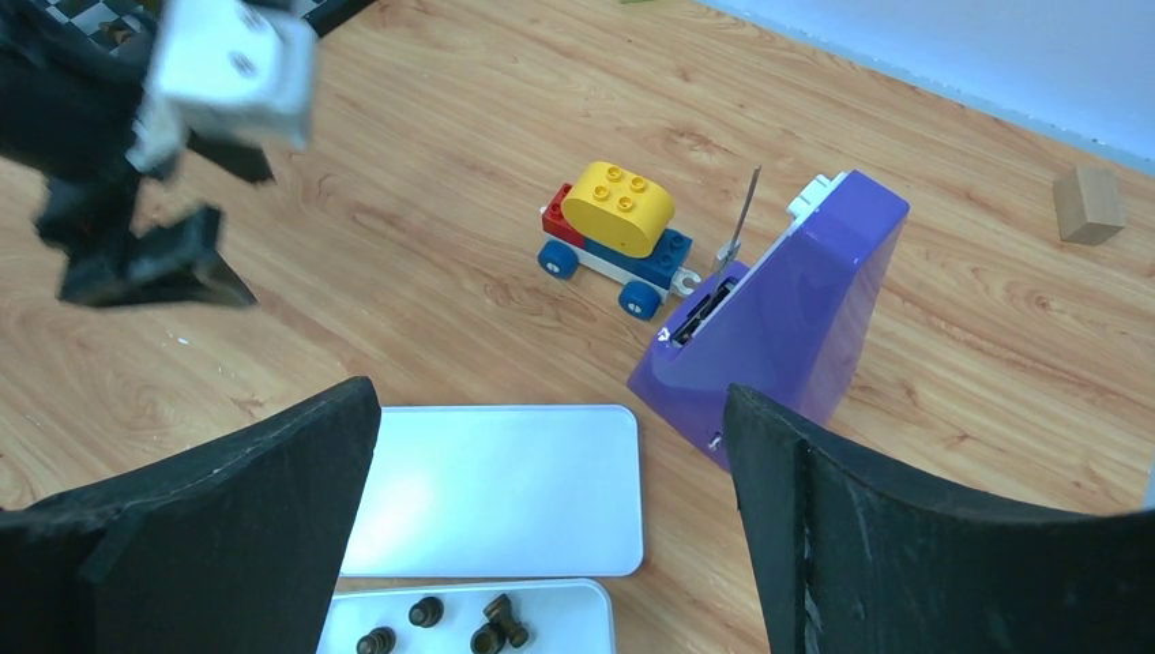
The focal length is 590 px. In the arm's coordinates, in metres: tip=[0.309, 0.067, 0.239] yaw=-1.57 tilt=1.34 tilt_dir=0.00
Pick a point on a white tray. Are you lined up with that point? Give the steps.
White tray: pixel (503, 496)
Going straight down, the gripper lands at: (564, 519)
Offset right in the picture ≈ -0.037 m
Offset up in the picture ≈ 0.014 m
Picture right, in the arm's axes = (cos(yaw), sin(yaw)) = (cos(-1.57), sin(-1.57)) = (0.001, -1.000)
Picture up, in the arm's axes = (-sin(yaw), cos(yaw)) = (1.000, 0.001)
Move = offset right × picture right + offset up × picture up = -0.037 × (0.001, -1.000) + 0.014 × (1.000, 0.001) = (0.014, 0.037) m
Target = tip + move = (0.309, 0.067) + (0.014, 0.037) = (0.323, 0.104) m
Length of the move = √(0.014² + 0.037²) = 0.040 m
Lined up (within 0.02 m)? 0.040 ≥ 0.02, so no
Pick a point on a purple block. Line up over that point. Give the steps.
Purple block: pixel (775, 341)
Going straight down, the gripper lands at: (564, 519)
Offset right in the picture ≈ 0.090 m
Offset up in the picture ≈ 0.052 m
Picture right, in the arm's axes = (cos(yaw), sin(yaw)) = (cos(-1.57), sin(-1.57)) = (0.001, -1.000)
Picture up, in the arm's axes = (-sin(yaw), cos(yaw)) = (1.000, 0.001)
Move = offset right × picture right + offset up × picture up = 0.090 × (0.001, -1.000) + 0.052 × (1.000, 0.001) = (0.052, -0.090) m
Target = tip + move = (0.309, 0.067) + (0.052, -0.090) = (0.361, -0.023) m
Length of the move = √(0.052² + (-0.090)²) = 0.104 m
Lined up before moving (within 0.02 m)? 0.104 ≥ 0.02, so no
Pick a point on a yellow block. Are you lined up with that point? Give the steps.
Yellow block: pixel (614, 205)
Going straight down, the gripper lands at: (564, 519)
Offset right in the picture ≈ 0.030 m
Offset up in the picture ≈ 0.164 m
Picture right, in the arm's axes = (cos(yaw), sin(yaw)) = (cos(-1.57), sin(-1.57)) = (0.001, -1.000)
Picture up, in the arm's axes = (-sin(yaw), cos(yaw)) = (1.000, 0.001)
Move = offset right × picture right + offset up × picture up = 0.030 × (0.001, -1.000) + 0.164 × (1.000, 0.001) = (0.164, -0.030) m
Target = tip + move = (0.309, 0.067) + (0.164, -0.030) = (0.473, 0.037) m
Length of the move = √(0.164² + (-0.030)²) = 0.167 m
Lined up (within 0.02 m)? 0.167 ≥ 0.02, so no
